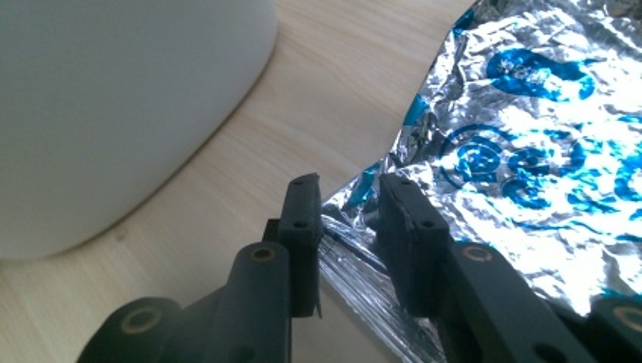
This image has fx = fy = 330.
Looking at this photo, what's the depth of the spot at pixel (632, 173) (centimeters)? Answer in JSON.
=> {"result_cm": 8.8}
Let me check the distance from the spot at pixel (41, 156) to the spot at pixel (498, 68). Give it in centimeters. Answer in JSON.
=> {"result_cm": 15.3}
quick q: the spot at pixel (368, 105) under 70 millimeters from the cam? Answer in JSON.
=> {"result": false}
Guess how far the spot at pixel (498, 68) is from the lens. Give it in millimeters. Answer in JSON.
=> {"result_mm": 115}
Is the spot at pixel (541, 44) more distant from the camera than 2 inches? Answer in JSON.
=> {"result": true}
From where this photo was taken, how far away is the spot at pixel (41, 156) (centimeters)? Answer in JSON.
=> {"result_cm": 10.1}
